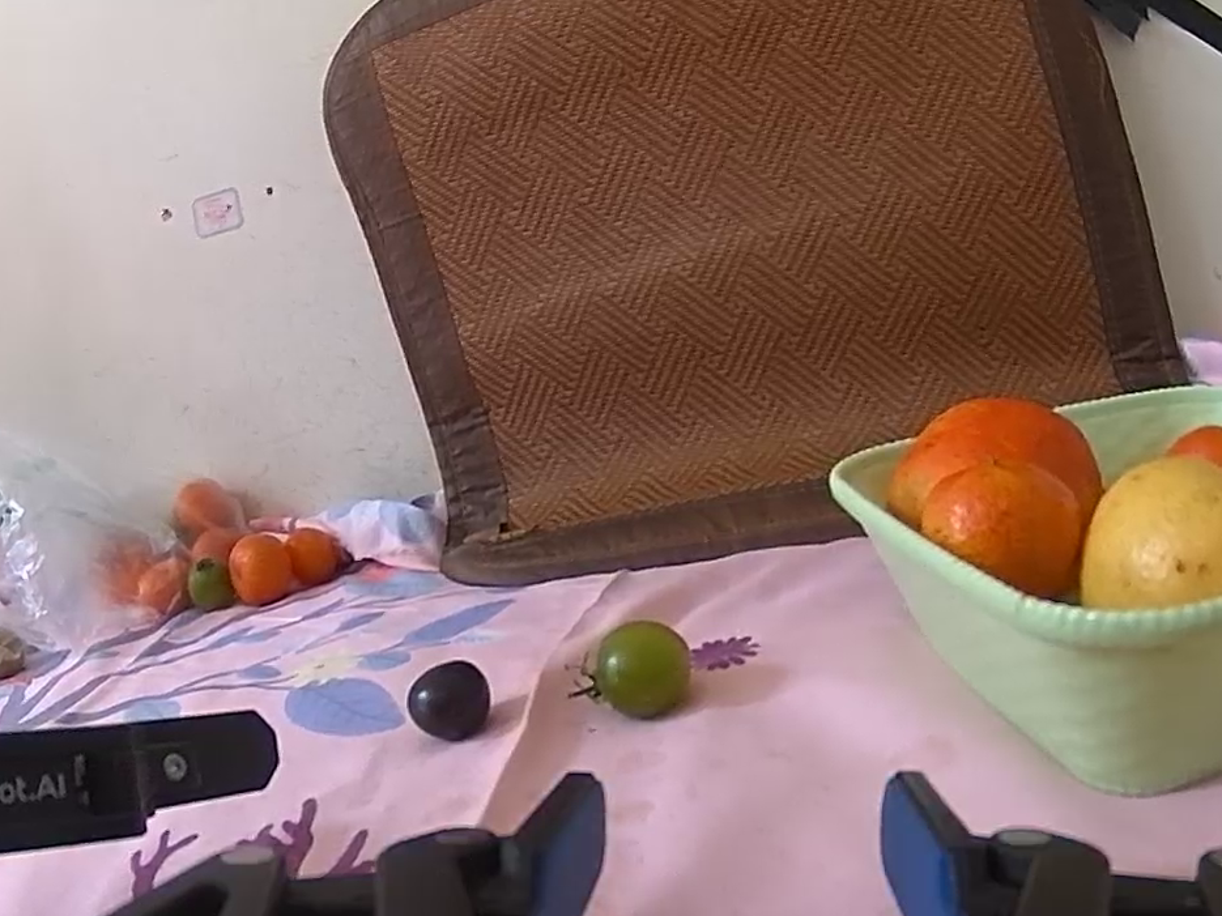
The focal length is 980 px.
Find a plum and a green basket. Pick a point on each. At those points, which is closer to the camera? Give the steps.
Plum: at (450, 701), depth ≈ 28.5 cm
Green basket: at (1140, 701), depth ≈ 18.5 cm
Depths: 18.5 < 28.5
Closer: green basket
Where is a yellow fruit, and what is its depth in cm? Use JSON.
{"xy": [1192, 537], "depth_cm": 19.8}
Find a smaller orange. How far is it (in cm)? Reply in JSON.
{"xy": [1003, 527], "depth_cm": 22.3}
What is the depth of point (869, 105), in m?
0.43
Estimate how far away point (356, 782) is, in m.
0.27
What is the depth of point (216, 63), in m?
0.46
